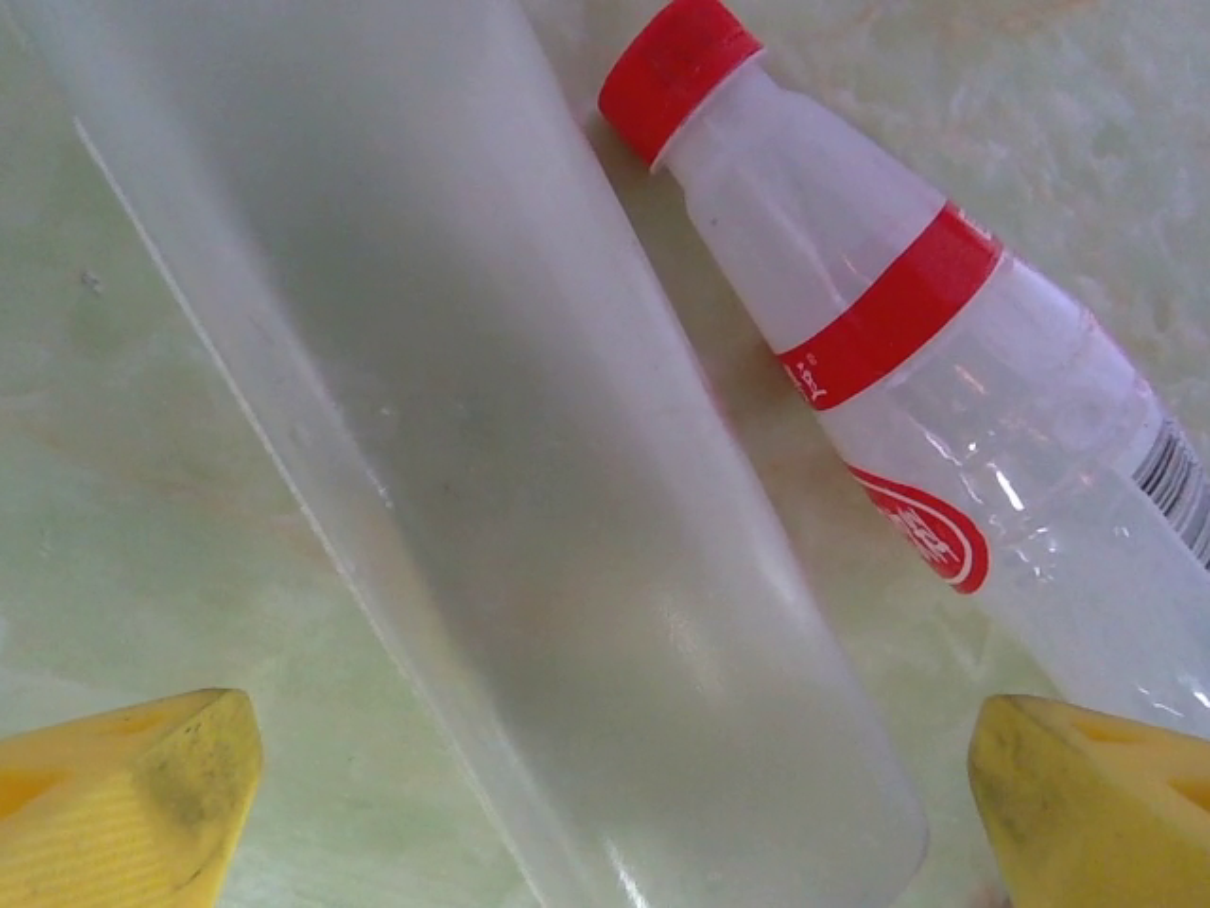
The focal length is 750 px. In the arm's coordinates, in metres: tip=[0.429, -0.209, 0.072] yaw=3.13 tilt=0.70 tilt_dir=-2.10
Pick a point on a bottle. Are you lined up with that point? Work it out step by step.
Bottle: at (997, 426)
Going straight down, the gripper lands at: (613, 685)
Offset right in the picture ≈ 0.079 m
Offset up in the picture ≈ 0.038 m
Picture right, in the arm's axes = (cos(yaw), sin(yaw)) = (cos(3.13), sin(3.13)) = (-1.000, 0.012)
Picture up, in the arm's axes = (-sin(yaw), cos(yaw)) = (-0.012, -1.000)
Move = offset right × picture right + offset up × picture up = 0.079 × (-1.000, 0.012) + 0.038 × (-0.012, -1.000) = (-0.079, -0.037) m
Goal = tip + move = (0.429, -0.209) + (-0.079, -0.037) = (0.350, -0.246) m
Distance to move = √((-0.079)² + (-0.037)²) = 0.087 m
Lined up (within 0.02 m)? 0.087 ≥ 0.02, so no
